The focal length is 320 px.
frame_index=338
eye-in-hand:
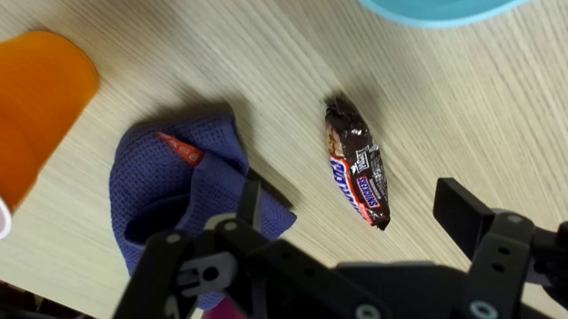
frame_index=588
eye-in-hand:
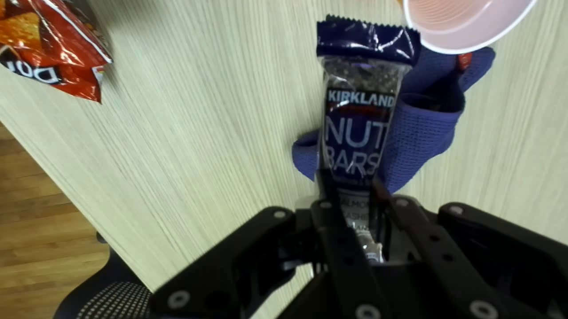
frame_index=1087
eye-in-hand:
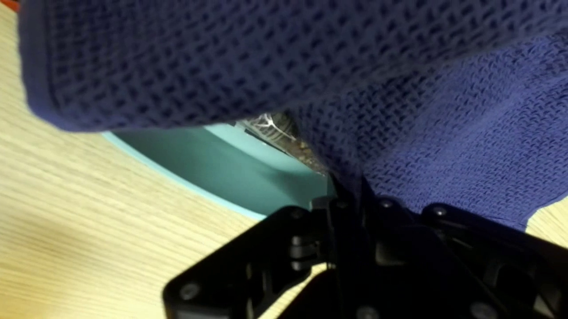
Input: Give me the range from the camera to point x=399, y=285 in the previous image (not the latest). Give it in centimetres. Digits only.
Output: 8.6
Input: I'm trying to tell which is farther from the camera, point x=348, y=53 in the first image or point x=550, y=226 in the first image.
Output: point x=550, y=226 in the first image
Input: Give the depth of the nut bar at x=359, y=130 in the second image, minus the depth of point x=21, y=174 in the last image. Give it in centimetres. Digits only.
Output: -3.1
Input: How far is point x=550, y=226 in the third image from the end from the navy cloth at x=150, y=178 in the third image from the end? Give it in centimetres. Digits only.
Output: 36.6
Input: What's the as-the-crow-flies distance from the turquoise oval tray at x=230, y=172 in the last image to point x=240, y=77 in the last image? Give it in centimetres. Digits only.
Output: 10.3
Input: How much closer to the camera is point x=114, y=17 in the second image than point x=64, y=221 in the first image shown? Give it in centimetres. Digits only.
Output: 6.2
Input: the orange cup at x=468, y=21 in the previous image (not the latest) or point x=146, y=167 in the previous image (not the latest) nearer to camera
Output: orange cup at x=468, y=21 in the previous image (not the latest)
